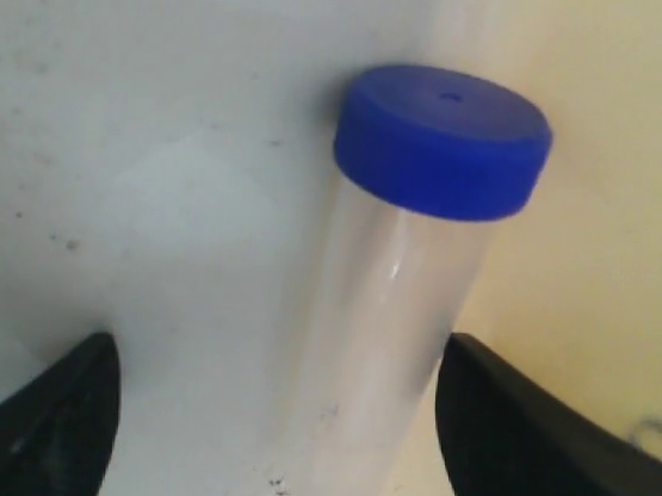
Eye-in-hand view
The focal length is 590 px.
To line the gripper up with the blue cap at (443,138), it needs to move 2.4 centimetres right.
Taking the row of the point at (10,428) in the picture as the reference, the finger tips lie above it.
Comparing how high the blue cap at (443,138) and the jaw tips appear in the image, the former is higher.
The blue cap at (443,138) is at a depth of 8.4 centimetres.
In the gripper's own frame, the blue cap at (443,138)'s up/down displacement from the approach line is 5.3 centimetres up.
